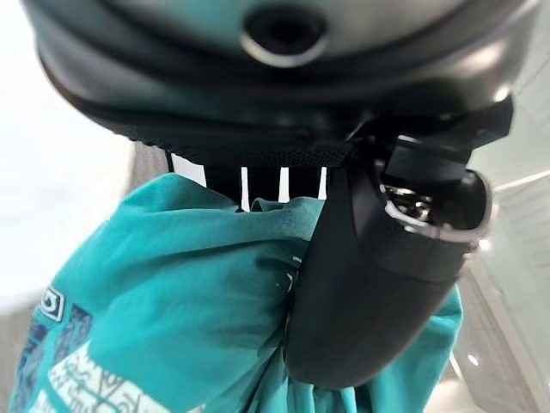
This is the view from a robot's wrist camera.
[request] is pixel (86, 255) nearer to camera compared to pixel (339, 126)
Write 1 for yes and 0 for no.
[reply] 0
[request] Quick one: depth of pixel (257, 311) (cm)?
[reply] 8.9
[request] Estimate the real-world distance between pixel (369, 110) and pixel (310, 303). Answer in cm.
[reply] 5.6
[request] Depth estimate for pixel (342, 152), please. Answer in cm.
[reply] 7.3
